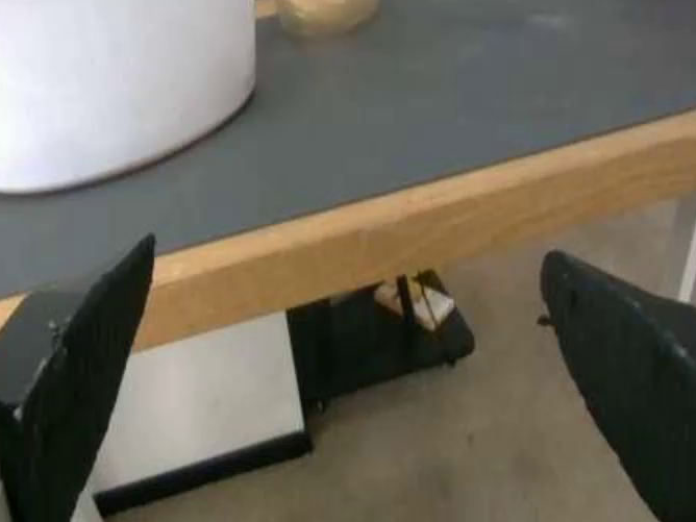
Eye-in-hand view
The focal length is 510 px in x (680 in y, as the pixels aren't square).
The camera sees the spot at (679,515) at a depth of 91 mm.
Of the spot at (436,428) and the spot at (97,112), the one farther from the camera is the spot at (436,428).
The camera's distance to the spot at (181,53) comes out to 268 mm.
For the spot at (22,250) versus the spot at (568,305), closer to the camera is the spot at (568,305).
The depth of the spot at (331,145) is 273 mm.
